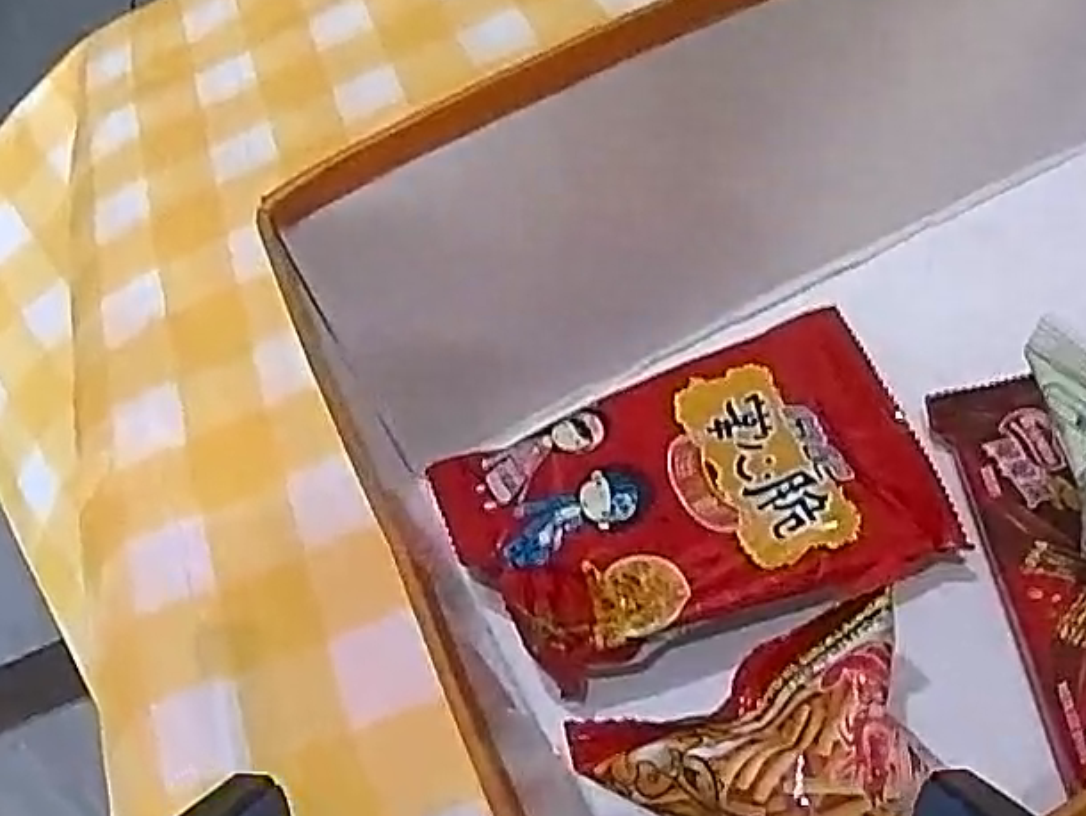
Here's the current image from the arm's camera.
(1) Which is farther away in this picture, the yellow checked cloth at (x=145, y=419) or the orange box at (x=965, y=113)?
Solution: It's the yellow checked cloth.
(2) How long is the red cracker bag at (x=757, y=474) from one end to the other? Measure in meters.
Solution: Best guess, 0.114 meters.
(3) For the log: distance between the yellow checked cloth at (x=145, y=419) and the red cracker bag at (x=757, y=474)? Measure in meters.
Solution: My estimate is 0.220 meters.
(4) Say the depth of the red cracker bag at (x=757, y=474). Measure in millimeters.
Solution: That's 333 millimeters.
